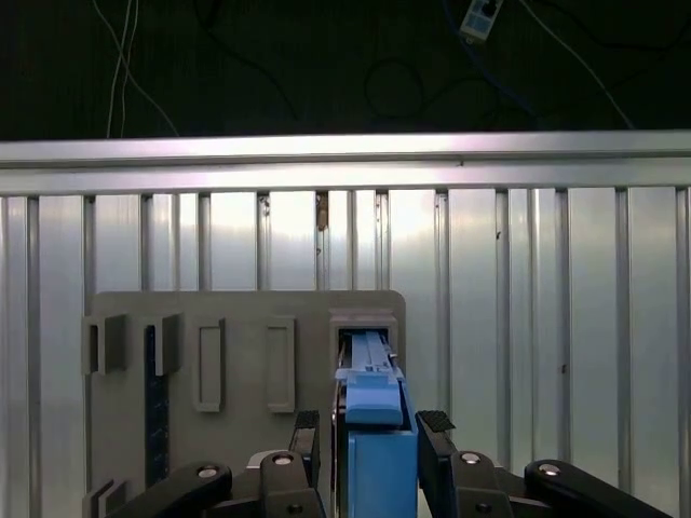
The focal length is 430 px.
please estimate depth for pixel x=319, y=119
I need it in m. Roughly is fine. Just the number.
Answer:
1.13
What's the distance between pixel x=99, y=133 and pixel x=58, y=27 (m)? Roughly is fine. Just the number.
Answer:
0.31
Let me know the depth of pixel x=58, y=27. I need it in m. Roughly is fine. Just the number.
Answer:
1.15
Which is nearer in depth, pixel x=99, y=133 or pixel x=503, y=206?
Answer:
pixel x=503, y=206
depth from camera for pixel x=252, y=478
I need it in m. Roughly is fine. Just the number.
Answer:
0.11
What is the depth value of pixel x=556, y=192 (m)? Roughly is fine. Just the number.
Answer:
0.29
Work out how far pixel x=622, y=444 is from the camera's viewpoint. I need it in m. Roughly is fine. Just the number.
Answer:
0.28
